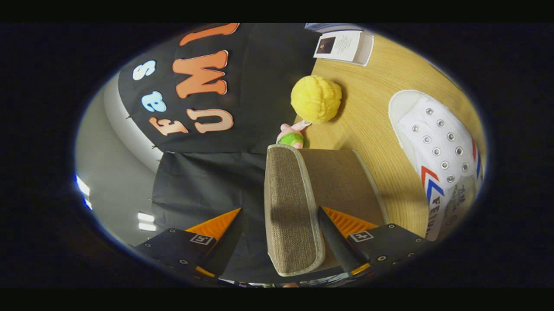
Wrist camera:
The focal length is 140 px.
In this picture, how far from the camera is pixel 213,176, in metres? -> Around 1.083 metres
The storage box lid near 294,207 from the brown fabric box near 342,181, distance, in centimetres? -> Around 8.7 centimetres
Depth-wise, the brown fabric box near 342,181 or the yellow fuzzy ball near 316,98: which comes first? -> The brown fabric box
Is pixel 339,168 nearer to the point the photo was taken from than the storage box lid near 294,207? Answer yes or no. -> No
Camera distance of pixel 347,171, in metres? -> Around 0.200 metres
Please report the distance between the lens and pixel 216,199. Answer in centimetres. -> Around 101.2 centimetres
